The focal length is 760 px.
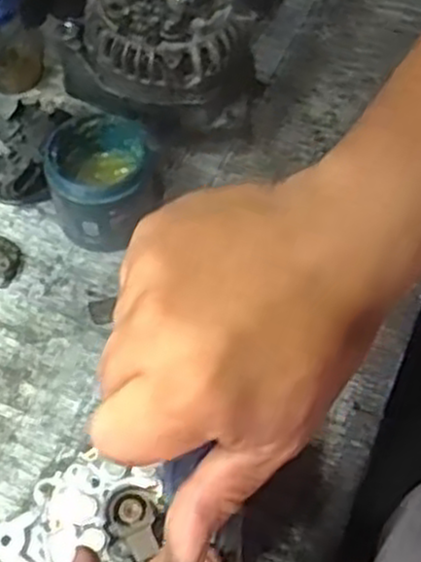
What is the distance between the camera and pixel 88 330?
0.701m

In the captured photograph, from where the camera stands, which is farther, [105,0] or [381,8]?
[381,8]

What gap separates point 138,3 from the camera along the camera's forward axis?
2.185 ft

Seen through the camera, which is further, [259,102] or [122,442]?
[259,102]

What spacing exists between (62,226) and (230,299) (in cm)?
51.9

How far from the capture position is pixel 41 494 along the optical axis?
1.693ft

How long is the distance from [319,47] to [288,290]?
68.9 cm

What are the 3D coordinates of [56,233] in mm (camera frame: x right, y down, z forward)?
(-149, -47, 751)

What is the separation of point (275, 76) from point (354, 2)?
0.546ft

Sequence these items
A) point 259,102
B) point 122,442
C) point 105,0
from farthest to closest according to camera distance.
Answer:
point 259,102, point 105,0, point 122,442

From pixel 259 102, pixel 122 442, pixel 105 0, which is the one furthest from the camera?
pixel 259 102

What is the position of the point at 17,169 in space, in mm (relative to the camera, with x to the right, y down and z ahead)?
(-184, -108, 734)

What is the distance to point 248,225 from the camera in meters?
0.283

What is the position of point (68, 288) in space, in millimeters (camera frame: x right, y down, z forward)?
(-132, 6, 726)

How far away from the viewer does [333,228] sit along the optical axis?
28.2cm

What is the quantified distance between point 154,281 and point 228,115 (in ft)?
1.692

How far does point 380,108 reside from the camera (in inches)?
12.43

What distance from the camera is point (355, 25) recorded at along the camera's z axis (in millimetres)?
906

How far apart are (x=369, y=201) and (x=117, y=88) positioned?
469 mm

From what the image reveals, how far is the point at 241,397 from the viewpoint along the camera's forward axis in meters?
0.255

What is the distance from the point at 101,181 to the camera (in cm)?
75.0
